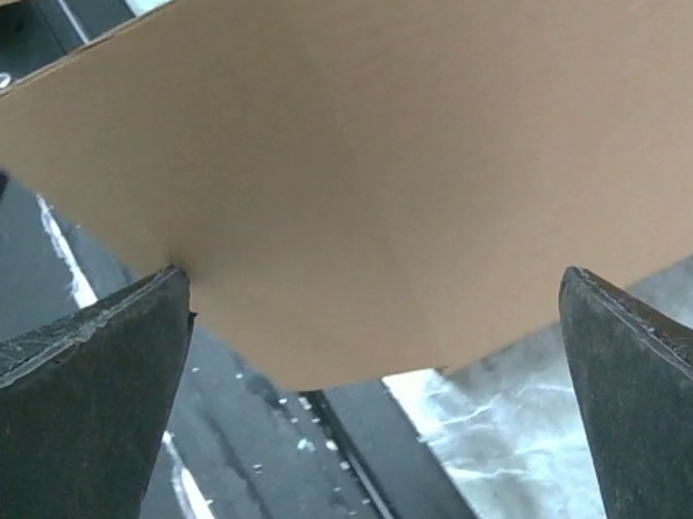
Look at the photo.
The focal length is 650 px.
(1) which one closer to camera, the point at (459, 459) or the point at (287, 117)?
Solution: the point at (287, 117)
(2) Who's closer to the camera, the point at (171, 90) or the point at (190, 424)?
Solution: the point at (171, 90)
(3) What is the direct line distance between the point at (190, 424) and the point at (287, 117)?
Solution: approximately 22.3 cm
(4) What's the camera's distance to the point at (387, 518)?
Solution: approximately 28.8 cm
